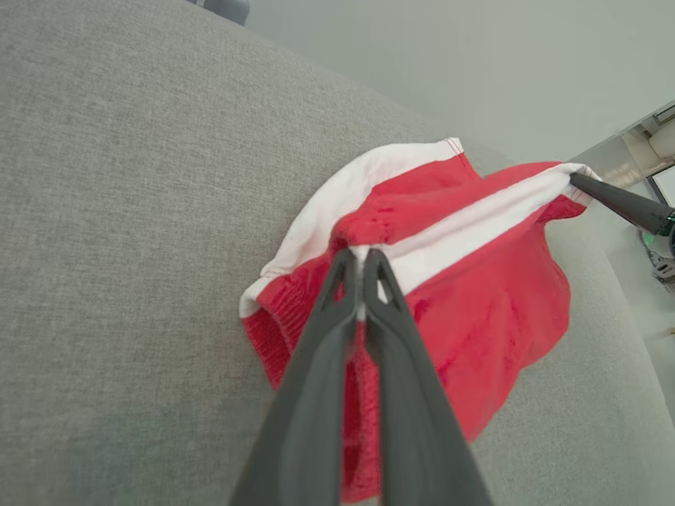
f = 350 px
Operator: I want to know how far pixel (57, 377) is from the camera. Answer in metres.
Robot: 0.123 m.
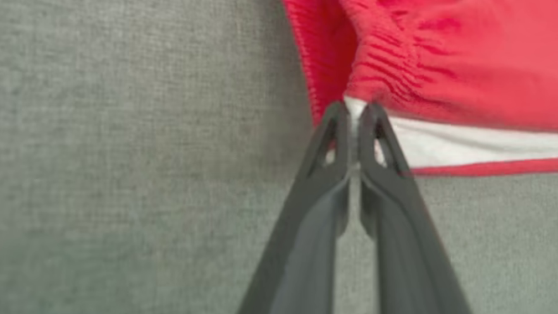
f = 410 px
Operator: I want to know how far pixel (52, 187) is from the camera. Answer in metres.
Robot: 0.122 m.
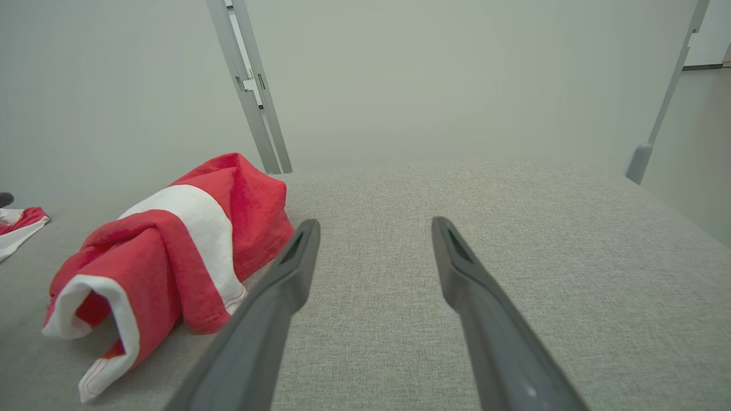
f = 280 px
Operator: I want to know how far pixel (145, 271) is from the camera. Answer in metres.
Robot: 0.177 m.
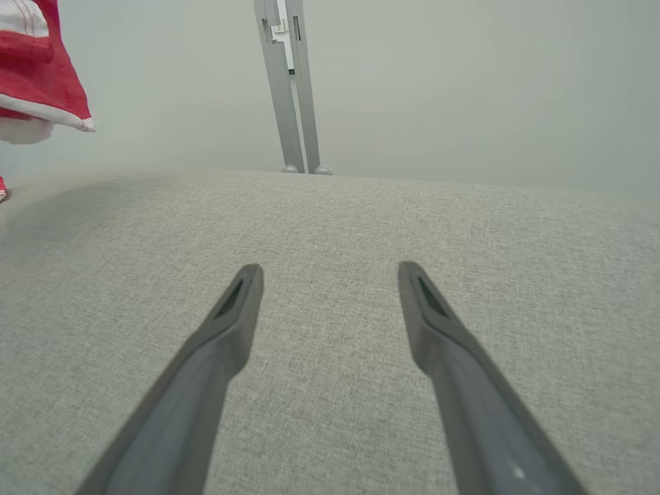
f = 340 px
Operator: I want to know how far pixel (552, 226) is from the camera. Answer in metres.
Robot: 0.262 m.
